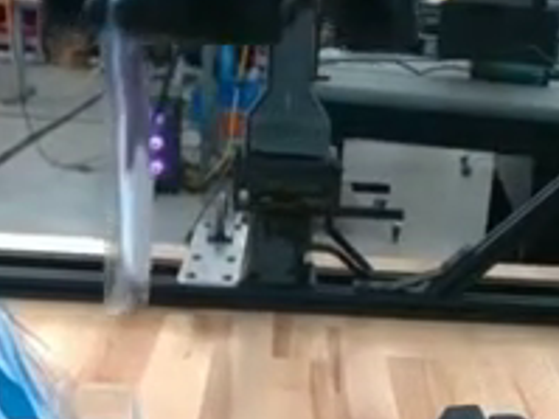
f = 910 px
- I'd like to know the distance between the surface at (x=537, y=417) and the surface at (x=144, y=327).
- about 26 cm
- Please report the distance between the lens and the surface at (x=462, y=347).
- about 60 cm
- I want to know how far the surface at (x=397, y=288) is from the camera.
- about 66 cm
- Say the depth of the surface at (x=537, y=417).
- about 51 cm
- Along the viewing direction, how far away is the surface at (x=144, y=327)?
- about 60 cm
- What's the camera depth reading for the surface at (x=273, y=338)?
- about 59 cm
